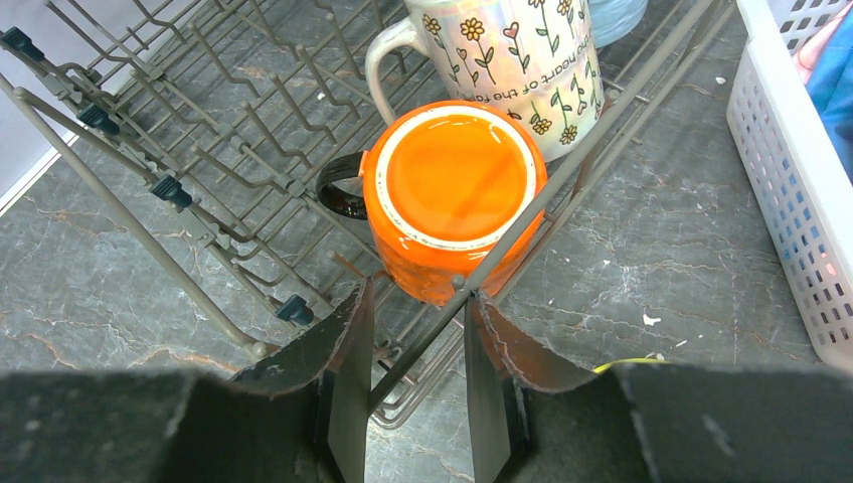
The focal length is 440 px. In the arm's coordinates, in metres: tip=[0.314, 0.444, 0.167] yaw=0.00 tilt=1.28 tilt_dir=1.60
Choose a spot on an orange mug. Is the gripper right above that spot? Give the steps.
Orange mug: at (452, 168)
Where the gripper would land: (450, 354)
Error right in the picture ≈ 0.011 m
Error up in the picture ≈ 0.066 m
Picture right, in the arm's axes = (cos(yaw), sin(yaw)) = (cos(0.00), sin(0.00)) = (1.000, 0.000)
Picture up, in the arm's axes = (-sin(yaw), cos(yaw)) = (0.000, 1.000)
Move = error right × picture right + error up × picture up = 0.011 × (1.000, 0.000) + 0.066 × (0.000, 1.000) = (0.011, 0.066) m
Goal = tip + move = (0.314, 0.444) + (0.011, 0.066) = (0.325, 0.510) m
Distance to move = √(0.011² + 0.066²) = 0.067 m
Lined up (within 0.02 m)? 0.067 ≥ 0.02, so no
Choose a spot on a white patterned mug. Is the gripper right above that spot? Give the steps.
White patterned mug: at (507, 47)
Where the gripper would land: (450, 354)
Error right in the picture ≈ 0.041 m
Error up in the picture ≈ 0.129 m
Picture right, in the arm's axes = (cos(yaw), sin(yaw)) = (cos(0.00), sin(0.00)) = (1.000, 0.000)
Picture up, in the arm's axes = (-sin(yaw), cos(yaw)) = (0.000, 1.000)
Move = error right × picture right + error up × picture up = 0.041 × (1.000, 0.000) + 0.129 × (0.000, 1.000) = (0.041, 0.129) m
Goal = tip + move = (0.314, 0.444) + (0.041, 0.129) = (0.355, 0.573) m
Distance to move = √(0.041² + 0.129²) = 0.135 m
Lined up (within 0.02 m)? 0.135 ≥ 0.02, so no
